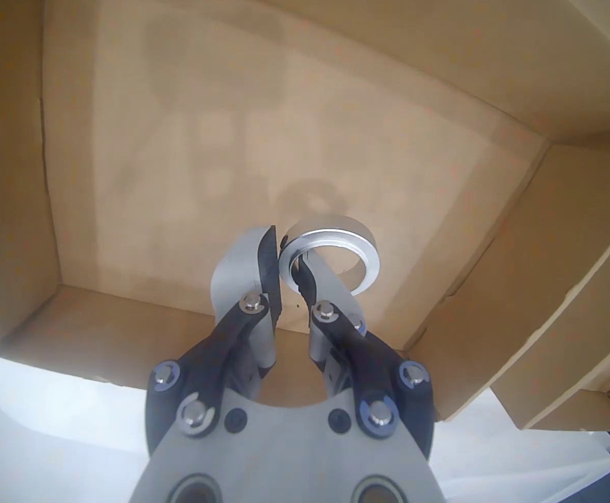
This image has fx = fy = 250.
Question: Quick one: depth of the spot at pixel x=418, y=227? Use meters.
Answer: ~0.178 m.

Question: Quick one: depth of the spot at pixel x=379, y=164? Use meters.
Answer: ~0.155 m.

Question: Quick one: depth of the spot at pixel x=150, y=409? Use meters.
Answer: ~0.060 m.

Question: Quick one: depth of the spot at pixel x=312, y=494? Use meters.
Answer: ~0.045 m.

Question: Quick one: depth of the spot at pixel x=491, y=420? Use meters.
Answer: ~0.346 m.

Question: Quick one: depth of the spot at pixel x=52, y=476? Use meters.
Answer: ~0.294 m.

